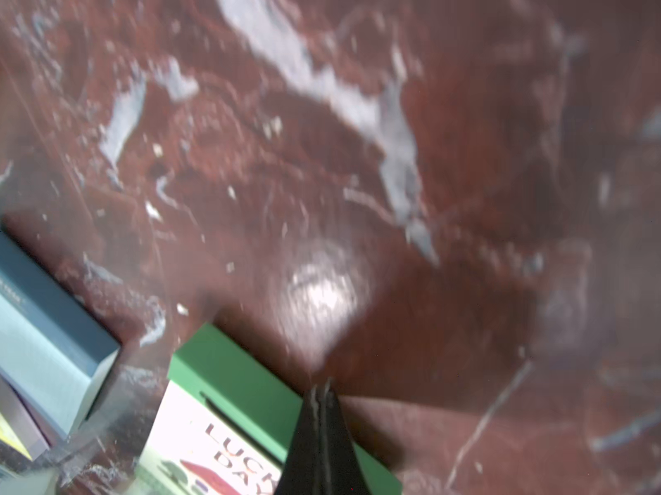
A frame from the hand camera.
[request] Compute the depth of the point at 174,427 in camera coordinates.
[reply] It's 12.2 cm away.
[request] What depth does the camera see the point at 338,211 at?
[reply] 7.4 cm, roughly.
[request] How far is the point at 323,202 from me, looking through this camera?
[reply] Estimated at 7.4 cm.
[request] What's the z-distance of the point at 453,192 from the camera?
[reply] Somewhere near 6.3 cm.
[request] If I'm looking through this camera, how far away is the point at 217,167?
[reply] I'd estimate 8.0 cm.
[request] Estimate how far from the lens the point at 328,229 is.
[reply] Somewhere near 7.7 cm.
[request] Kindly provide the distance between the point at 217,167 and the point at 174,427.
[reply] Best guess: 11.1 cm.
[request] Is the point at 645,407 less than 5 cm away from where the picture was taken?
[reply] no
